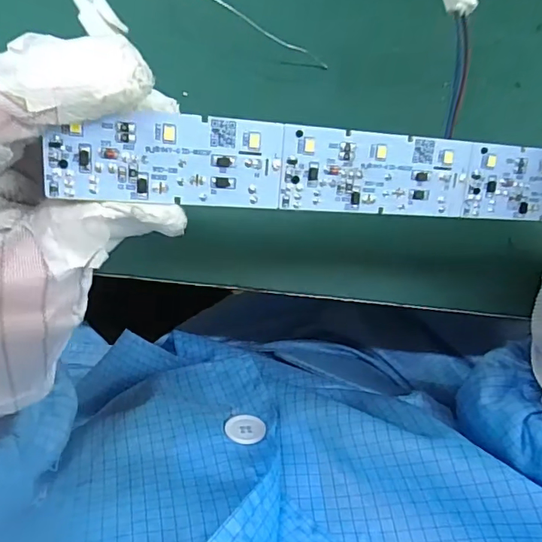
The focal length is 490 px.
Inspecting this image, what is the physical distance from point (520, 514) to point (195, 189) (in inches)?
6.35

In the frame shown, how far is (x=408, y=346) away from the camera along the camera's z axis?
0.409 metres

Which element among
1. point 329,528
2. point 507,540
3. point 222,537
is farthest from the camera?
point 329,528

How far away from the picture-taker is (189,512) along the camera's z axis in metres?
0.184

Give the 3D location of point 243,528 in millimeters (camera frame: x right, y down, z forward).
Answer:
(-10, 89, 163)

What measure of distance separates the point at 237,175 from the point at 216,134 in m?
0.012

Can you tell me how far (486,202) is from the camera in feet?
0.557

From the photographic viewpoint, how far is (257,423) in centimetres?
23.5

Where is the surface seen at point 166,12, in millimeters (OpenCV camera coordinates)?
(-52, -126, 247)

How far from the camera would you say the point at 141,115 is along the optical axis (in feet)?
0.431

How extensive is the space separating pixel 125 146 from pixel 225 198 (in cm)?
3.1

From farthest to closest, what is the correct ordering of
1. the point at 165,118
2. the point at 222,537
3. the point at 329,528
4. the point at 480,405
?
the point at 480,405, the point at 329,528, the point at 222,537, the point at 165,118

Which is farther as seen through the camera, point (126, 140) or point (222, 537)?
point (222, 537)

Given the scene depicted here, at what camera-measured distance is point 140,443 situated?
8.62 inches

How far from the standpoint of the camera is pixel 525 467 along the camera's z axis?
0.226 meters

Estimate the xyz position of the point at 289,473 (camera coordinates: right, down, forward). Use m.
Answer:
(0.008, 0.092, 0.215)

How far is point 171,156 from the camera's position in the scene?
135 millimetres

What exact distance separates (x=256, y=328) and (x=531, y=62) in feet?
0.875

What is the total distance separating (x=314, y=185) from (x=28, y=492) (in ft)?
0.530

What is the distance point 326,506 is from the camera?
0.674ft

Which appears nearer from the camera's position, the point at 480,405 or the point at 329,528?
the point at 329,528

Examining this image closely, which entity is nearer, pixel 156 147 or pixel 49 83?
pixel 49 83

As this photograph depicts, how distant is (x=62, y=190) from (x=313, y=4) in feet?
0.598
